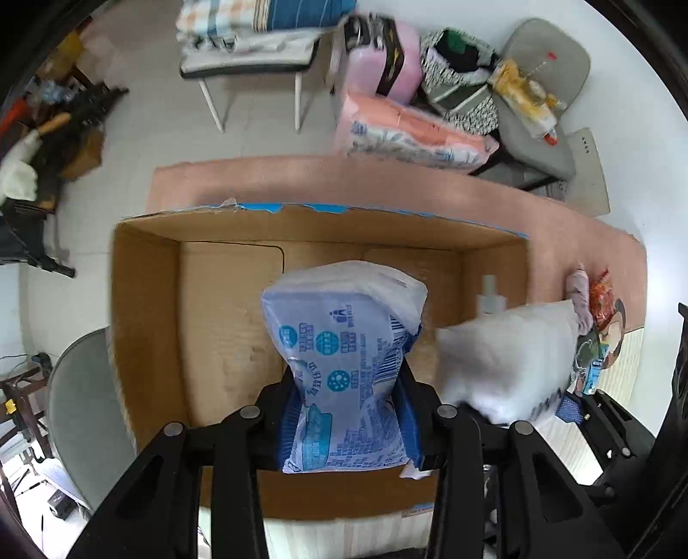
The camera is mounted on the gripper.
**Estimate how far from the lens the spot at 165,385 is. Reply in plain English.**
By my estimate, the spot at 165,385 is 20.9 centimeters from the camera.

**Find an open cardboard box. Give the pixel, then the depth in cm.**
145,326, 18.5 centimeters

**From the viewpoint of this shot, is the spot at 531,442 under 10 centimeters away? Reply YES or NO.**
YES.

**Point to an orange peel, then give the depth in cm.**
This photo doesn't show any orange peel.

